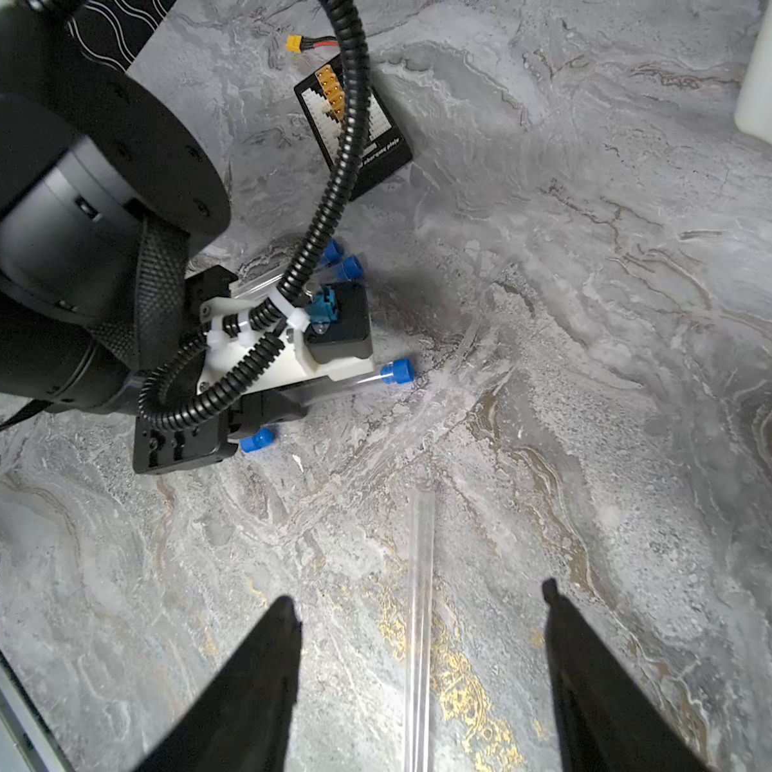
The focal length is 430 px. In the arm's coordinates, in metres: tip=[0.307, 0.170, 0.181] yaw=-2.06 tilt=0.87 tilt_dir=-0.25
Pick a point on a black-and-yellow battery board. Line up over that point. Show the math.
Black-and-yellow battery board: pixel (319, 111)
Where the gripper would land: (506, 585)
Offset right in the image ≈ -0.146 m
Offset up in the image ≈ 0.368 m
Image right, in the arm's axes = (cos(yaw), sin(yaw)) = (cos(-2.06), sin(-2.06)) = (-0.470, -0.883)
Image up, in the arm's axes = (-sin(yaw), cos(yaw)) = (0.883, -0.470)
Move = offset right · image right + offset up · image up = -0.146 · (-0.470, -0.883) + 0.368 · (0.883, -0.470) = (0.394, -0.044) m
Target = tip + move = (0.307, 0.170) + (0.394, -0.044) = (0.701, 0.126) m
Length of the move = √(0.394² + (-0.044)²) = 0.396 m
Lined up before moving (within 0.02 m)? 0.396 ≥ 0.02, so no
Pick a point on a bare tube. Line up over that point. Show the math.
Bare tube: pixel (420, 535)
Where the gripper would land: (506, 585)
Offset right in the image ≈ -0.051 m
Offset up in the image ≈ 0.026 m
Image right, in the arm's axes = (cos(yaw), sin(yaw)) = (cos(-2.06), sin(-2.06)) = (-0.470, -0.883)
Image up, in the arm's axes = (-sin(yaw), cos(yaw)) = (0.883, -0.470)
Move = offset right · image right + offset up · image up = -0.051 · (-0.470, -0.883) + 0.026 · (0.883, -0.470) = (0.047, 0.033) m
Target = tip + move = (0.307, 0.170) + (0.047, 0.033) = (0.354, 0.203) m
Length of the move = √(0.047² + 0.033²) = 0.057 m
Lined up before moving (within 0.02 m)? 0.057 ≥ 0.02, so no
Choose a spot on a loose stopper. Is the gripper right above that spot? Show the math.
Loose stopper: pixel (257, 439)
Where the gripper would land: (506, 585)
Offset right in the image ≈ -0.166 m
Offset up in the image ≈ 0.085 m
Image right, in the arm's axes = (cos(yaw), sin(yaw)) = (cos(-2.06), sin(-2.06)) = (-0.470, -0.883)
Image up, in the arm's axes = (-sin(yaw), cos(yaw)) = (0.883, -0.470)
Move = offset right · image right + offset up · image up = -0.166 · (-0.470, -0.883) + 0.085 · (0.883, -0.470) = (0.153, 0.107) m
Target = tip + move = (0.307, 0.170) + (0.153, 0.107) = (0.460, 0.277) m
Length of the move = √(0.153² + 0.107²) = 0.187 m
Lined up (within 0.02 m)? 0.187 ≥ 0.02, so no
